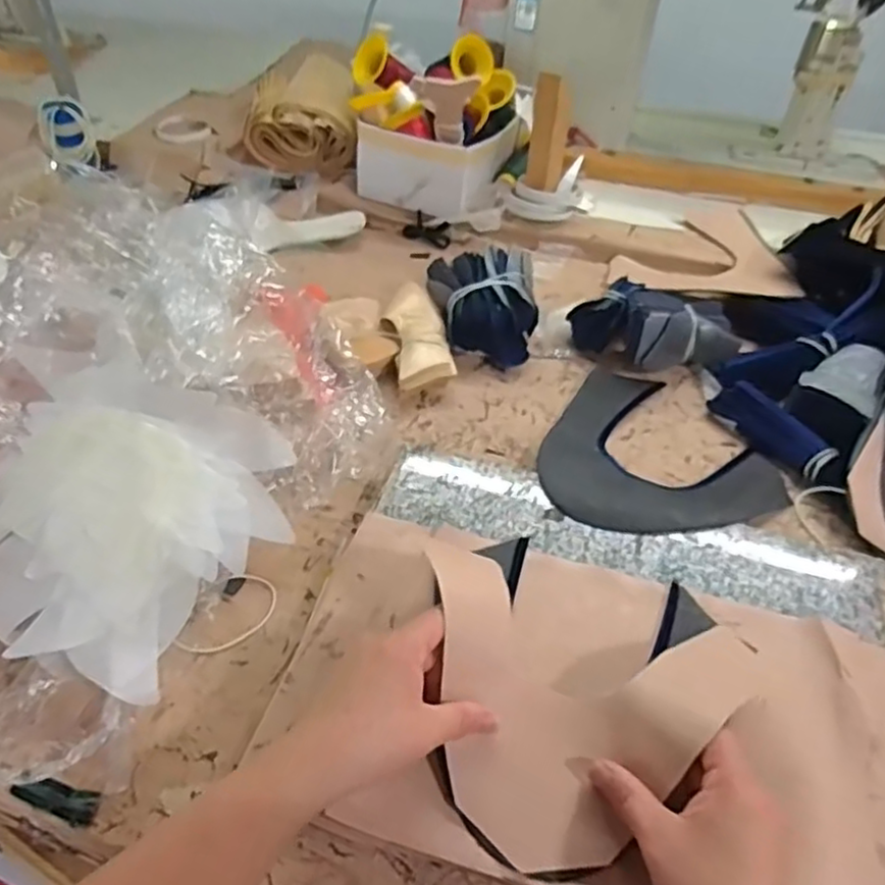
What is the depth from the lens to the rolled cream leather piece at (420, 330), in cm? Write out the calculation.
Edge pixels: (401, 287), (429, 386)
Real size parallel to the image plane ≈ 10.6 cm
Size in pixels = √((429 − 401)² + (386 − 287)²) = 103 px
Focal length ≈ 690 px
Distance from the camera = focal length × real size ÷ size in pixels = 690 × 10.6 ÷ 103 = 71.0 cm
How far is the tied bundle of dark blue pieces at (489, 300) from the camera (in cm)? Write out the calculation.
Edge pixels: (498, 246), (498, 369)
Real size parallel to the image plane ≈ 12.9 cm
Size in pixels = 369 − 246 = 123 px
Distance from the camera = focal length × real size ÷ size in pixels = 690 × 12.9 ÷ 123 = 72.4 cm
